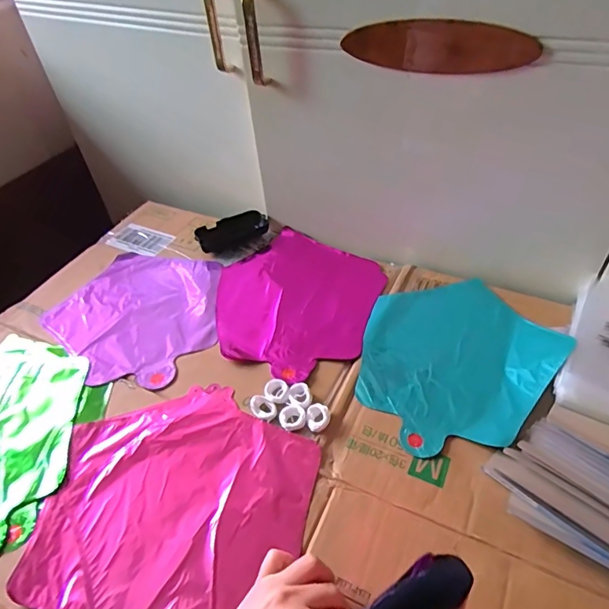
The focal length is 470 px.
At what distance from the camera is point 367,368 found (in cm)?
53.9

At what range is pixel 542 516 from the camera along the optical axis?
41.2 centimetres

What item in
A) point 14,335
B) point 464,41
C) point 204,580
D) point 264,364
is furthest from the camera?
point 14,335

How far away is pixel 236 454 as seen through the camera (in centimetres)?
47.0

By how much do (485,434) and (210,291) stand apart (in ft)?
1.300

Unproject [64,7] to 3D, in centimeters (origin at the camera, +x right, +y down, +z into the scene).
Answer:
(-50.2, -62.2, 97.3)

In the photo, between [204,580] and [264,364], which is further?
[264,364]

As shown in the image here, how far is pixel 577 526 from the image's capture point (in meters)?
0.404

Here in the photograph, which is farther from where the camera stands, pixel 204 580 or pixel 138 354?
pixel 138 354

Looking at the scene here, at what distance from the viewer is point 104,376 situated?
0.555 metres

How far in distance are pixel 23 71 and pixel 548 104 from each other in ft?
3.602

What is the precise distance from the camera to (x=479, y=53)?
470 millimetres

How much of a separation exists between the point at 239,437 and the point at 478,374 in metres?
0.274

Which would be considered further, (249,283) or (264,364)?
(249,283)

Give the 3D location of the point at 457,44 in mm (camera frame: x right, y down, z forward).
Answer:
(154, -261, 472)

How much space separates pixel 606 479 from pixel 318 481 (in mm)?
263

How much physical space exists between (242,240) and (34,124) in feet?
2.800

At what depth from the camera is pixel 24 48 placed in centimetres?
102.5

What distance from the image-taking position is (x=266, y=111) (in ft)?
2.076

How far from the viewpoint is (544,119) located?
2.152ft

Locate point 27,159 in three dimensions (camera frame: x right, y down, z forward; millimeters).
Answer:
(-774, -403, 1290)

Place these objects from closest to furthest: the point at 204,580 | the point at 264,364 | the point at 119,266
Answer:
the point at 204,580 → the point at 264,364 → the point at 119,266

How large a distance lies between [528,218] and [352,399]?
15.34 inches
